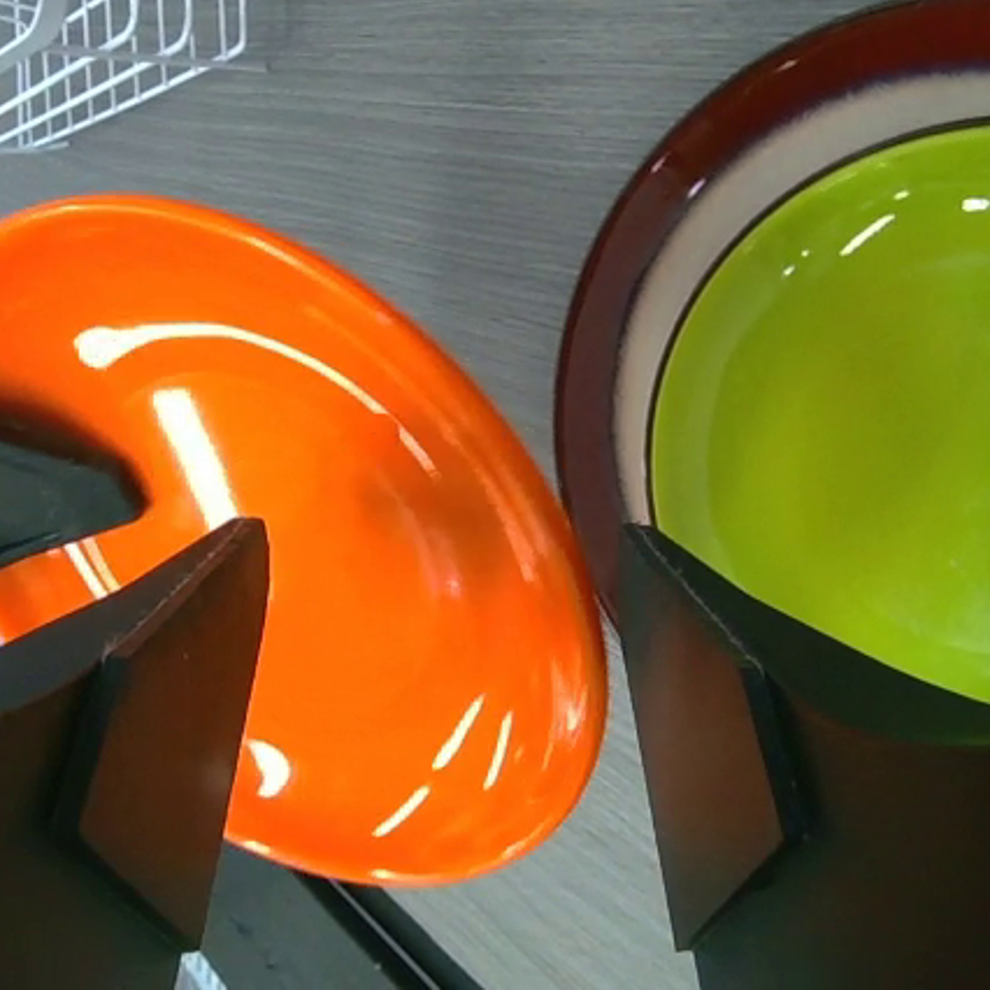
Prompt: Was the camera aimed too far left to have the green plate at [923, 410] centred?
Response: yes

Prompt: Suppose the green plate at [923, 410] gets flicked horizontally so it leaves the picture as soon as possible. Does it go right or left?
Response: right

